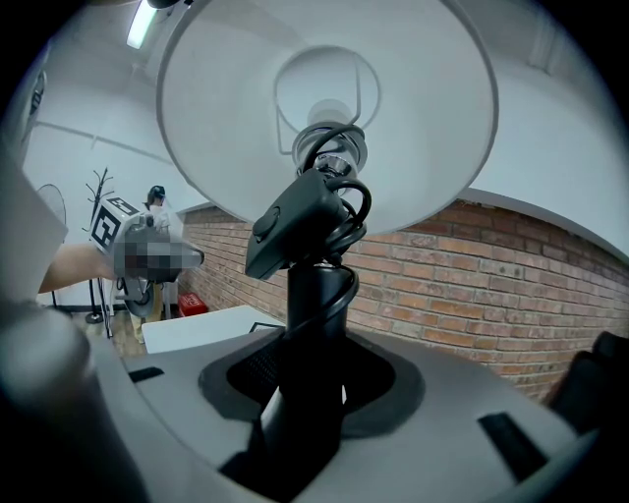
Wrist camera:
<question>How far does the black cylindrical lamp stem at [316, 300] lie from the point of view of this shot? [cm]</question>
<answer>About 8.4 centimeters.</answer>
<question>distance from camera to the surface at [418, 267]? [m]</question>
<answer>About 0.492 meters.</answer>
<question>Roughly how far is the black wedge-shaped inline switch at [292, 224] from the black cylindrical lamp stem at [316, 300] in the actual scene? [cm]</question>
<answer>About 4.5 centimeters.</answer>
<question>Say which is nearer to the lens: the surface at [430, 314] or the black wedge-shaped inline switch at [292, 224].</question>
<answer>The black wedge-shaped inline switch at [292, 224].</answer>
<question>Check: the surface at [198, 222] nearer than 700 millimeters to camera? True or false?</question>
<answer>False.</answer>
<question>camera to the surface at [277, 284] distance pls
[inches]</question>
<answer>About 30.7 inches.</answer>
